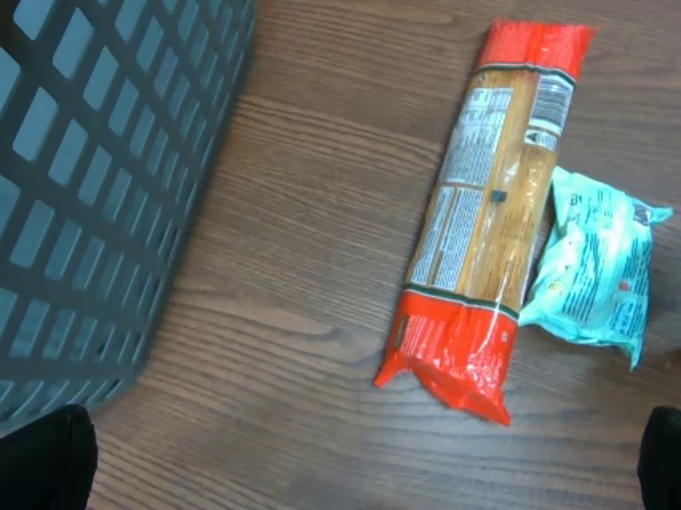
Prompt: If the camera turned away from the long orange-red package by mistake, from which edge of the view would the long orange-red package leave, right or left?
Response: Right.

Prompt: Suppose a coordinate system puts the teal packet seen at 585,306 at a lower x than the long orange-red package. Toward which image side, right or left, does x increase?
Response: Left.

